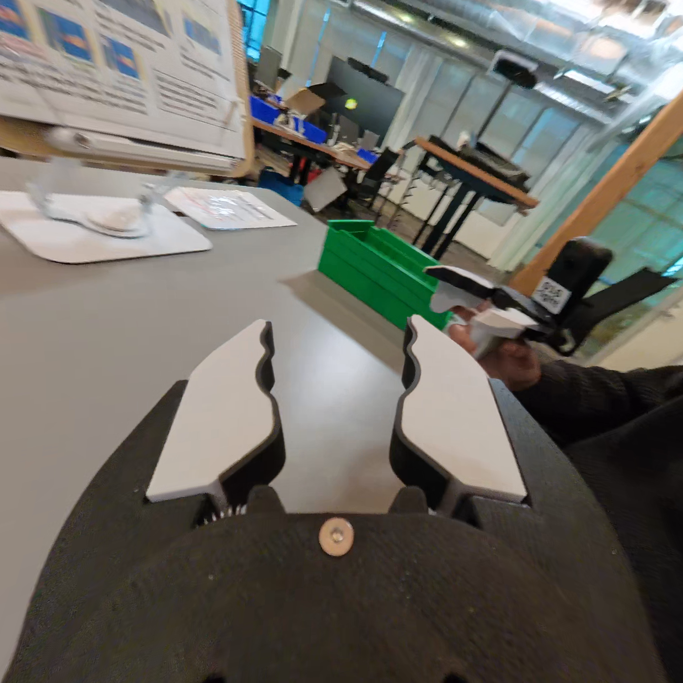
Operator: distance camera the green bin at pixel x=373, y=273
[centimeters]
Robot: Its depth is about 54.3 centimeters.
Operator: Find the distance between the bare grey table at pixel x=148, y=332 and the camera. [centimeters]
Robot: About 30.6 centimeters from the camera.
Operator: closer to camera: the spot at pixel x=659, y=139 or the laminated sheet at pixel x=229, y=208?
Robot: The laminated sheet at pixel x=229, y=208 is nearer the lens.
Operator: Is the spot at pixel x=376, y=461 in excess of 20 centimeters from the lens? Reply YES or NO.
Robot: YES
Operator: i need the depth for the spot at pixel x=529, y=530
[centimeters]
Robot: About 5.4 centimeters.
